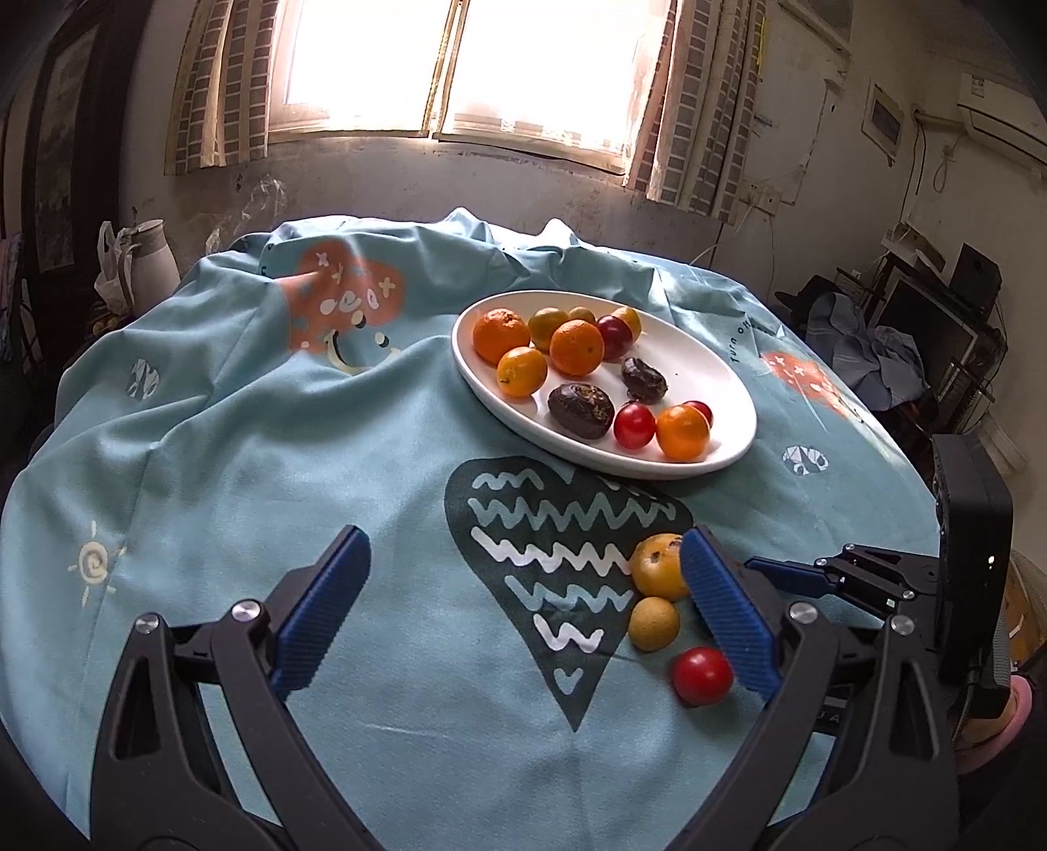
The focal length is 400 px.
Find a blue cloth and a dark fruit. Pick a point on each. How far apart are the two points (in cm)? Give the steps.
Blue cloth: pixel (481, 704), depth: about 13.5 cm
Dark fruit: pixel (583, 409), depth: about 25.3 cm
Gap in the image plane: about 13.6 cm
Depth gap = 25.3 - 13.5 = 11.8 cm
Distance = sqrt(gap in the image plane^2 + depth gap^2) = sqrt(13.6^2 + 11.8^2) = 18.0 cm
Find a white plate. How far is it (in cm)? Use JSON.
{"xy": [695, 374], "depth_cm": 36.4}
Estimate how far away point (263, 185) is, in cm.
77.0
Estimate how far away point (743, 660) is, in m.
0.07
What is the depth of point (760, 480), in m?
0.27
